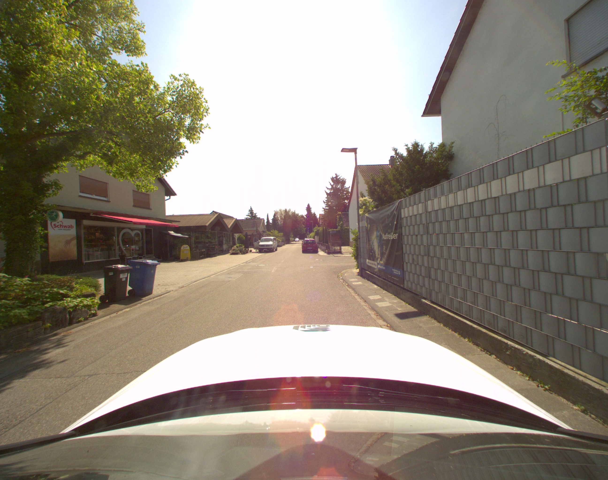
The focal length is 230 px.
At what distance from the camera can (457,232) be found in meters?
3.40

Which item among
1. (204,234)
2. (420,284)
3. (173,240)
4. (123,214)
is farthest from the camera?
(204,234)

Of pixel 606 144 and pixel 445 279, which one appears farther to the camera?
pixel 445 279

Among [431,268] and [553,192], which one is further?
[431,268]

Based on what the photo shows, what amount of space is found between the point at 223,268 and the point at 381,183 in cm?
986

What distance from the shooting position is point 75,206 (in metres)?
13.1

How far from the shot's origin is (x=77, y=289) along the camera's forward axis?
19.2 ft

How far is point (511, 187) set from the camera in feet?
8.20

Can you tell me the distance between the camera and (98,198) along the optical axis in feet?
48.2

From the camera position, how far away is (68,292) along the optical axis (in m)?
5.23

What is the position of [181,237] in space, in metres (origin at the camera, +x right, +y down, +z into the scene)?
(-11.76, -0.09, 21.14)

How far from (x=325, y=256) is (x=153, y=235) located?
48.8ft

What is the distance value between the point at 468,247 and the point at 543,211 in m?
1.06

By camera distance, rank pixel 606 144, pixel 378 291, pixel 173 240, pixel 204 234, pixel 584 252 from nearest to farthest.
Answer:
1. pixel 606 144
2. pixel 584 252
3. pixel 378 291
4. pixel 173 240
5. pixel 204 234

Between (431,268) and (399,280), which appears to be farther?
(399,280)

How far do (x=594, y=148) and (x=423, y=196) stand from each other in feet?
8.15

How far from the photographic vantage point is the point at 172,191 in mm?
21962

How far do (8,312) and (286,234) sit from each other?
221ft

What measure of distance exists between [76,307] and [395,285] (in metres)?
7.07

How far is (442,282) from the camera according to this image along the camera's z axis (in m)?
3.82

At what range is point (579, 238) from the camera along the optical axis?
1.91 metres

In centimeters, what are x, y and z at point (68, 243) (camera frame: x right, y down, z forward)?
(-1329, 26, 1261)

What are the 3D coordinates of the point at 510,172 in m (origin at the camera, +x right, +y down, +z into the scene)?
(2.21, -0.71, 2.49)
